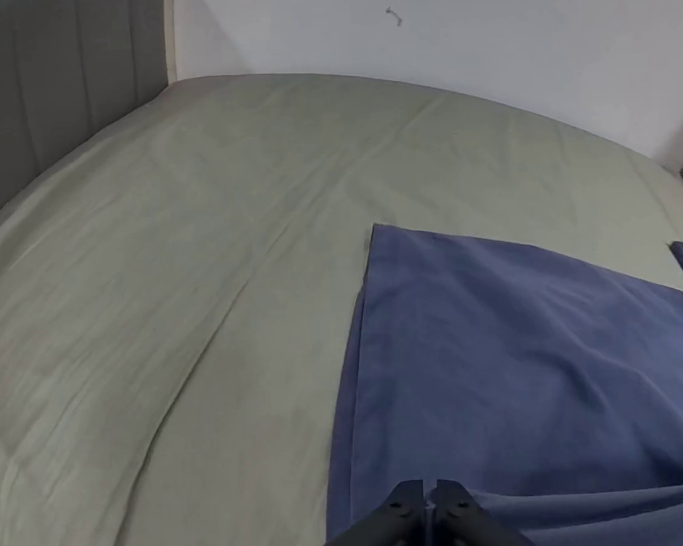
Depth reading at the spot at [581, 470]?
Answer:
14 centimetres.
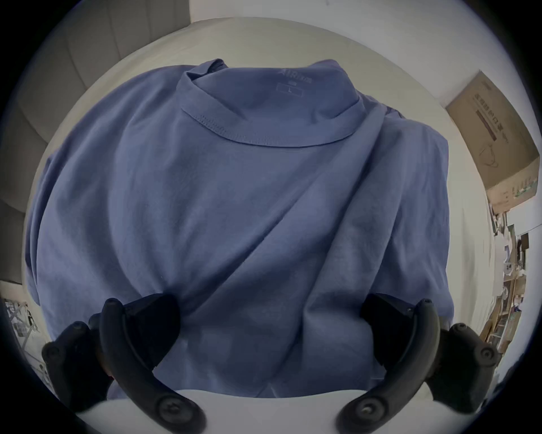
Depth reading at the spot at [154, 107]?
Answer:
8 centimetres.
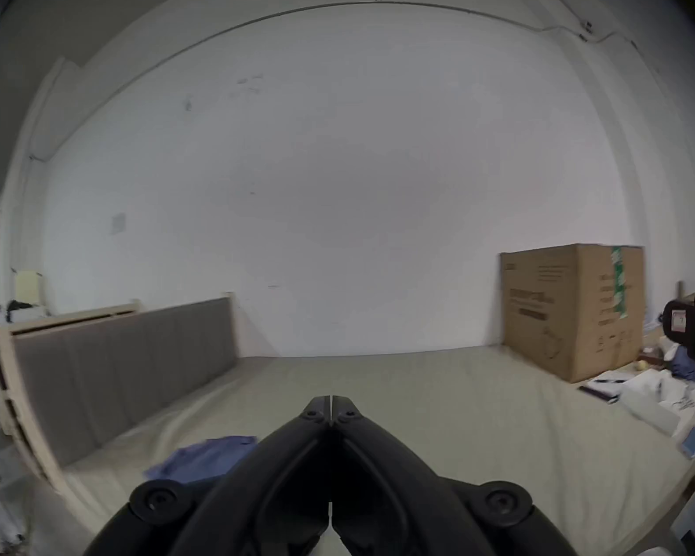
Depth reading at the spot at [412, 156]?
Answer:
125 centimetres.
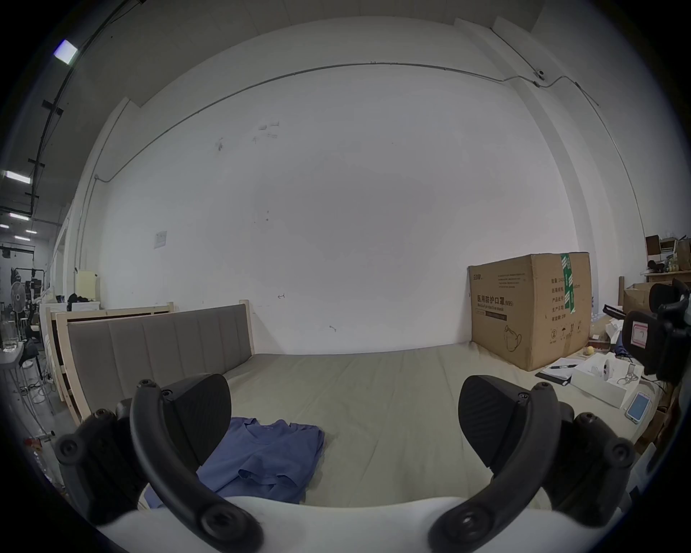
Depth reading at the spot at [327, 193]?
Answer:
132 centimetres.
